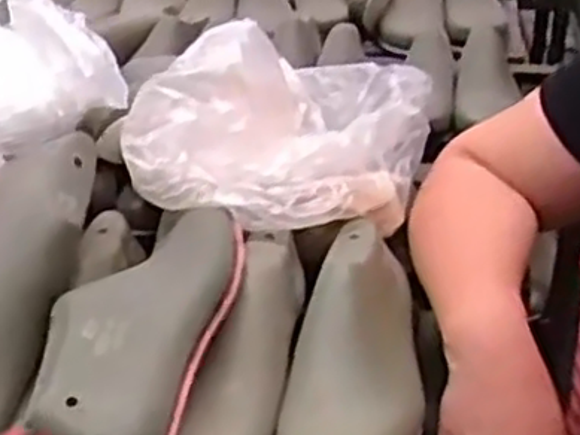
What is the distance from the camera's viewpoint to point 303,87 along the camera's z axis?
3.012ft

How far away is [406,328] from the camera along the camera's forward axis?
727 mm

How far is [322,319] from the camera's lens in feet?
2.21

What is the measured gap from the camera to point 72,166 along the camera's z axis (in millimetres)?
700

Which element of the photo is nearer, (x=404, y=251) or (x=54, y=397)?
(x=54, y=397)

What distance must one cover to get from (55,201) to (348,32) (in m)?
0.66

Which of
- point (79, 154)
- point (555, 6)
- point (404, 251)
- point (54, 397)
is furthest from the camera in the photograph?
point (555, 6)

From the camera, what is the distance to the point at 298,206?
2.481ft

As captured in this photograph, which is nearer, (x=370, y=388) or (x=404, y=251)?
(x=370, y=388)

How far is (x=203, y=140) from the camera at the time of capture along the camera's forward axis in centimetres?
75.8

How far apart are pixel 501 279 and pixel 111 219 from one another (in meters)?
0.31

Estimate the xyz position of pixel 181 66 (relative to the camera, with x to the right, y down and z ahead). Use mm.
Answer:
(-89, -124, 781)

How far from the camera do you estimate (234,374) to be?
0.65m

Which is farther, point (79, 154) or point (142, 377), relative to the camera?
point (79, 154)

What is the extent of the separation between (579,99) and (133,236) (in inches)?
14.73

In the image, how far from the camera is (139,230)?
2.669 ft

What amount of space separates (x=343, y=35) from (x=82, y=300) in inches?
27.90

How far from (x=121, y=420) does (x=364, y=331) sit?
0.20 metres

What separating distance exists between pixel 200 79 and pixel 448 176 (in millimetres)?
232

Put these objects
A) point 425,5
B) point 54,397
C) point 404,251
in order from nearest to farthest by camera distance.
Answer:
point 54,397, point 404,251, point 425,5

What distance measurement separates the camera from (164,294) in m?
0.64

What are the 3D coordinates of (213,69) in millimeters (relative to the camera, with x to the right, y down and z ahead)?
(-62, -121, 777)

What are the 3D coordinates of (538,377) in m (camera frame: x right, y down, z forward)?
(0.171, 0.111, 0.677)
